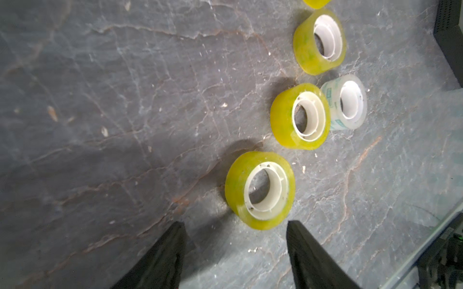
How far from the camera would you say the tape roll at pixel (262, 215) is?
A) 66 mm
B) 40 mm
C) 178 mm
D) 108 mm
D
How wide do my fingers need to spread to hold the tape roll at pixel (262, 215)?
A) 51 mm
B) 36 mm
A
